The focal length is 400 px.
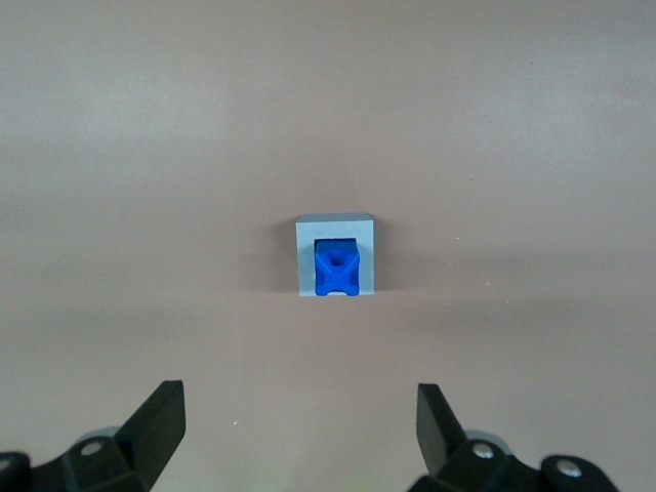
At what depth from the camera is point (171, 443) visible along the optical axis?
0.134 metres

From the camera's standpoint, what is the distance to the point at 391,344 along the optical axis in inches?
22.70

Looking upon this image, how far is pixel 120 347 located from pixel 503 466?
60.7 cm

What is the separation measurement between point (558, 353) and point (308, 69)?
535 millimetres

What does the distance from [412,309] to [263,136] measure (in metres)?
0.314

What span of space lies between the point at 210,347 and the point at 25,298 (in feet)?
0.892

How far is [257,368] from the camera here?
58.3 centimetres

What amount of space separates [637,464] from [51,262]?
3.059ft

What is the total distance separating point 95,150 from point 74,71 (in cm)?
9.9

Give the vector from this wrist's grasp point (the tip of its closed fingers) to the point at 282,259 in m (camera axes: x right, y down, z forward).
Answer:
(-0.060, -0.035, 0.395)

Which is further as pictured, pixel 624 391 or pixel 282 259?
pixel 624 391

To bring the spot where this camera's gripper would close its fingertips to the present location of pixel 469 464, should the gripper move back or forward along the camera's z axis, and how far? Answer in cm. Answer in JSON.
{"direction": "back", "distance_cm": 6.4}

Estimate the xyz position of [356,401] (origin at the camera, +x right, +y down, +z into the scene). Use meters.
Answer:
(0.036, 0.233, 0.595)

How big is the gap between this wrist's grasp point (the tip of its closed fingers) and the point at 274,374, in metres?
0.458

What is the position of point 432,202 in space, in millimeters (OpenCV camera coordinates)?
(134, -60, 534)

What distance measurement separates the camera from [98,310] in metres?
0.564

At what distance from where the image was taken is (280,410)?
598 millimetres

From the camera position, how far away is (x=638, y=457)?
61.5 centimetres

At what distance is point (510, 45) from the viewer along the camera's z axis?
494 millimetres

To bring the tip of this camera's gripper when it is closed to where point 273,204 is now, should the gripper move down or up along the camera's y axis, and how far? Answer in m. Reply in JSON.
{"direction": "up", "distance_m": 0.110}

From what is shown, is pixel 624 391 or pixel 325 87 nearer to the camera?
pixel 325 87

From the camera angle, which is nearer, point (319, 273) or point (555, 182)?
point (319, 273)

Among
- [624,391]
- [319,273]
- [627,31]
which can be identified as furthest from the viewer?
[624,391]

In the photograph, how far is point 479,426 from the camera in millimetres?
604

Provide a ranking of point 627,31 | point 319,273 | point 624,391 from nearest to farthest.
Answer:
point 319,273 → point 627,31 → point 624,391

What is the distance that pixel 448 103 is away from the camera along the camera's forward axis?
508 mm

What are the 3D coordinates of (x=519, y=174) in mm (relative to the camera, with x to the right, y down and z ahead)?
(250, -96, 526)
